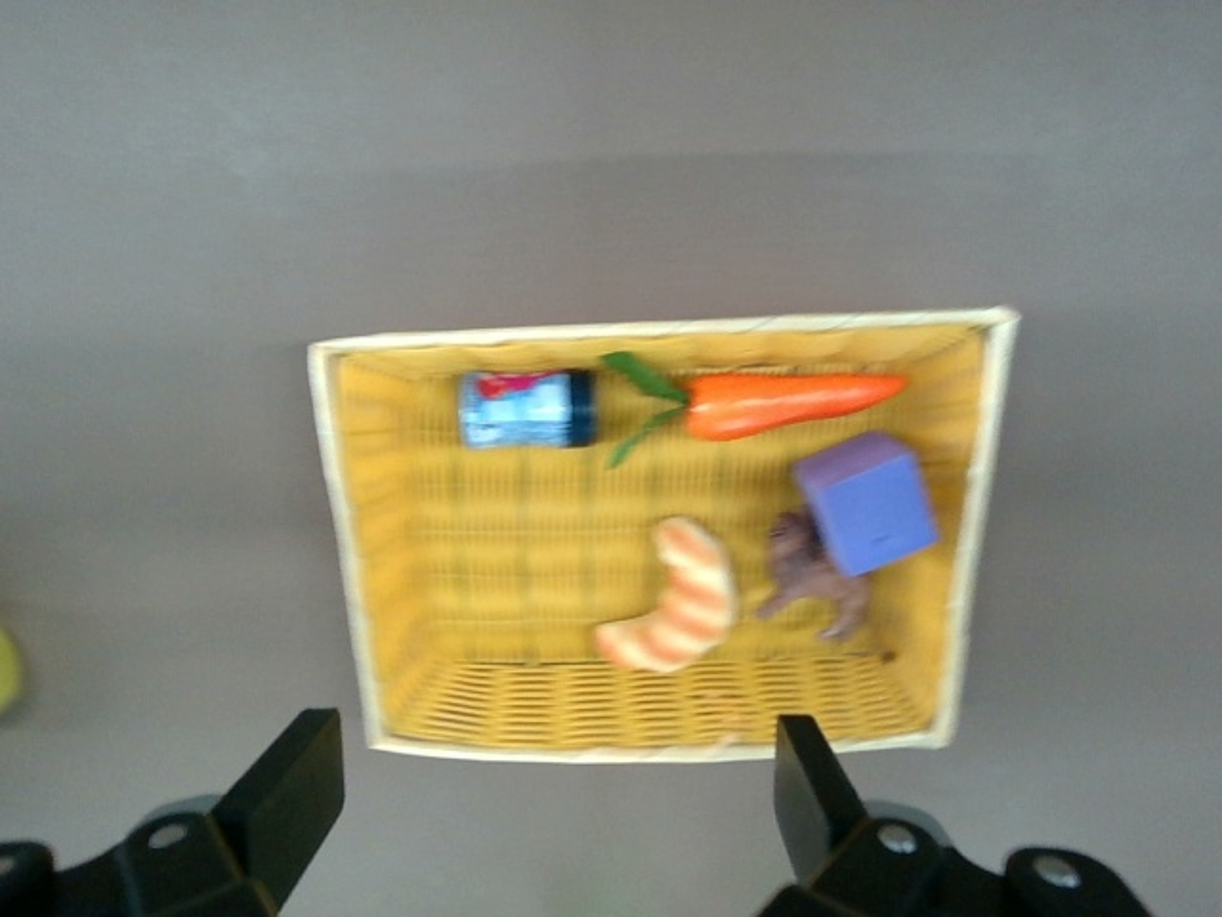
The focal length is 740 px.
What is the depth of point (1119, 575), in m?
0.528
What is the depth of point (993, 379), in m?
0.422
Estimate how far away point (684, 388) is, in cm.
46.3
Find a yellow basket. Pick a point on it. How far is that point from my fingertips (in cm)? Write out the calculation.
Where the fingertips would meet: at (567, 730), depth ≈ 16.4 cm
Yellow basket: at (485, 558), depth ≈ 51.3 cm
Ahead = object depth - fingertip depth = 51.3 - 16.4 = 34.9 cm
Right of the fingertips ≈ -7.9 cm
Down from the fingertips ≈ 0.8 cm
Total distance = √(ahead² + right² + down²) = √(34.9² + (-7.9)² + 0.8²) = 35.8 cm
